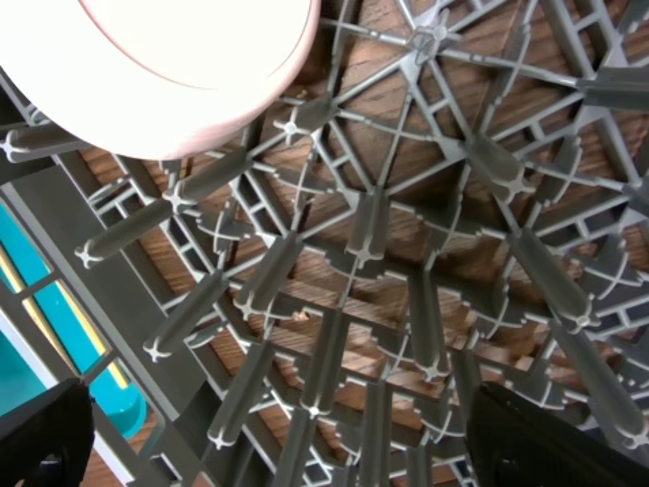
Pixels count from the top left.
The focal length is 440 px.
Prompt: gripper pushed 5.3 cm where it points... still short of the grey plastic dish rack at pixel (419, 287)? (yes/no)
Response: yes

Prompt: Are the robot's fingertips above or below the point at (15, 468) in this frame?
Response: above

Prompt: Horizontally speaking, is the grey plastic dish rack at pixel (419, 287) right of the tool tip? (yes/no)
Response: yes

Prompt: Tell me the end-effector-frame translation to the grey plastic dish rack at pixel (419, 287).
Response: right 7.0 cm, down 4.2 cm, forward 12.2 cm

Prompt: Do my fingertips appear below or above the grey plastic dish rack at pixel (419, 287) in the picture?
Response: below

